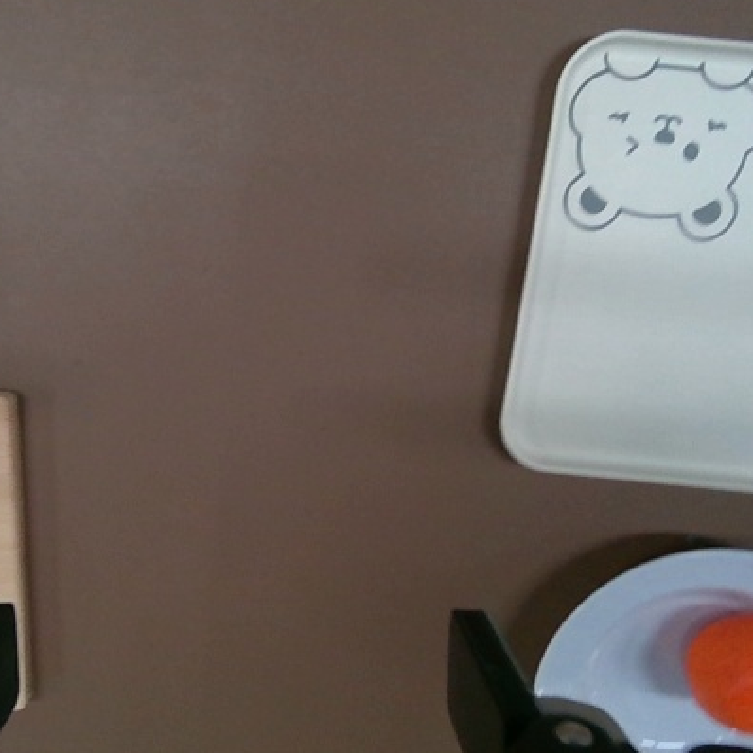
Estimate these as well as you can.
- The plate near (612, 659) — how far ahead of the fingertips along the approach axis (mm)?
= 327
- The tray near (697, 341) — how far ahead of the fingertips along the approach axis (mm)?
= 303
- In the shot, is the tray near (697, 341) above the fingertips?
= yes
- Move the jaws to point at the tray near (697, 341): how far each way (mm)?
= right by 273, up by 56
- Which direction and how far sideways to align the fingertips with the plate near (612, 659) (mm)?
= right by 239
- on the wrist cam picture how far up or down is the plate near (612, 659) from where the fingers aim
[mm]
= down by 165
